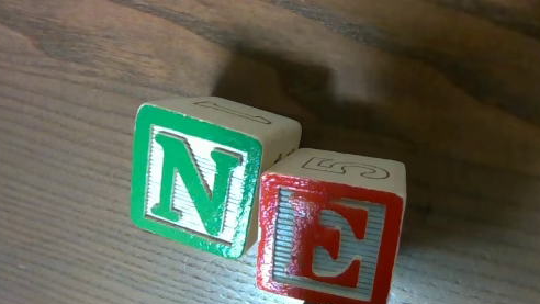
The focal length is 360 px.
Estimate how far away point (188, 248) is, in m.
0.12
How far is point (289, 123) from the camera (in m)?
0.09
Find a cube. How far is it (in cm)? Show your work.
Pixel: (332, 192)
Edge pixels: (260, 219), (398, 240)
Size in the image = sqrt((398 - 260)**2 + (240 - 219)**2) = 140 px
True size ~ 2.9 cm
Depth = focal length * true size / size in the image = 360 * 2.9 / 140 = 7.5 cm
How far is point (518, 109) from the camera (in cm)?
8.7
